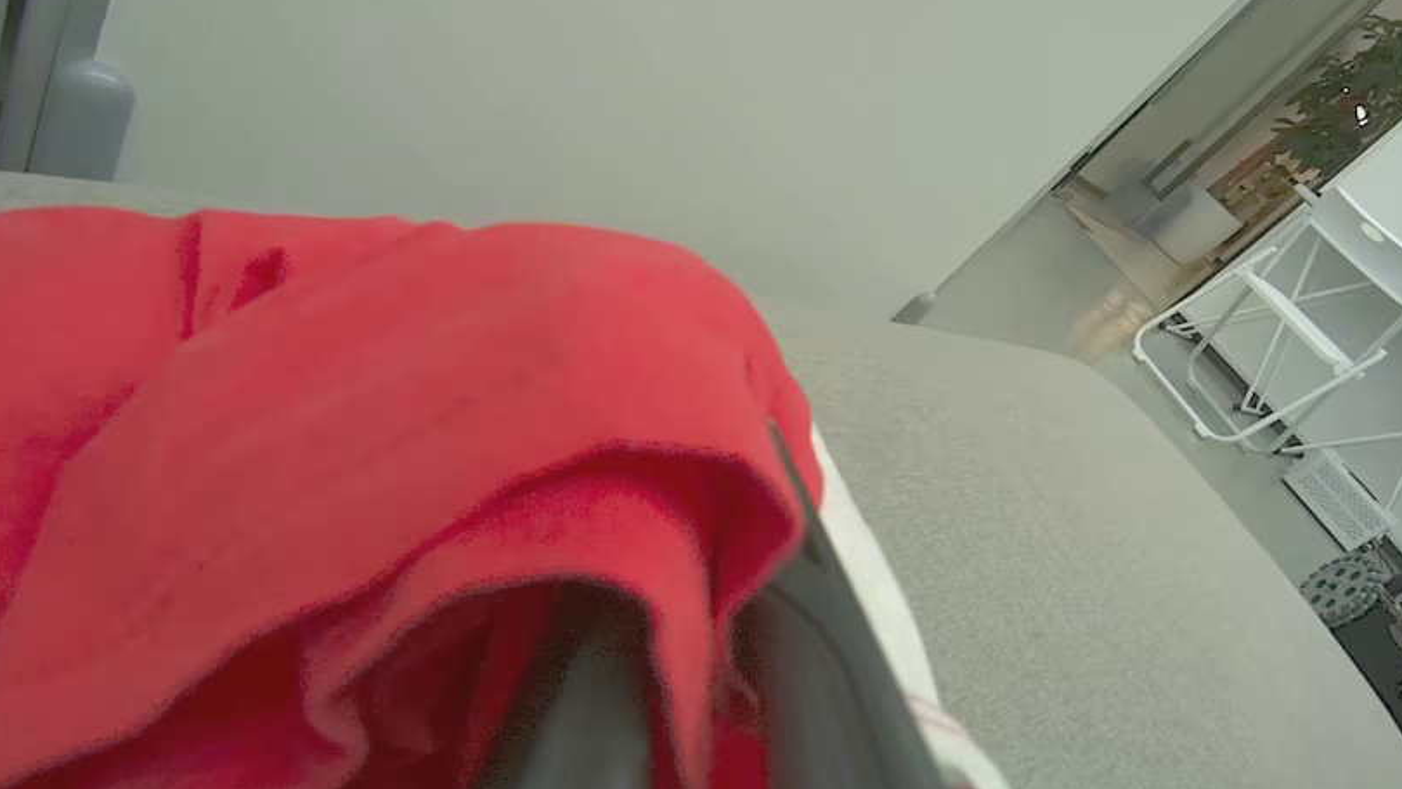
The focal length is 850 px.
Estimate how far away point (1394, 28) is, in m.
3.58
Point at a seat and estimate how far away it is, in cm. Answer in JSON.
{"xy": [1333, 224], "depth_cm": 252.8}
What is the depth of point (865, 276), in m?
1.01
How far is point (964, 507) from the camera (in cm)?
42.6
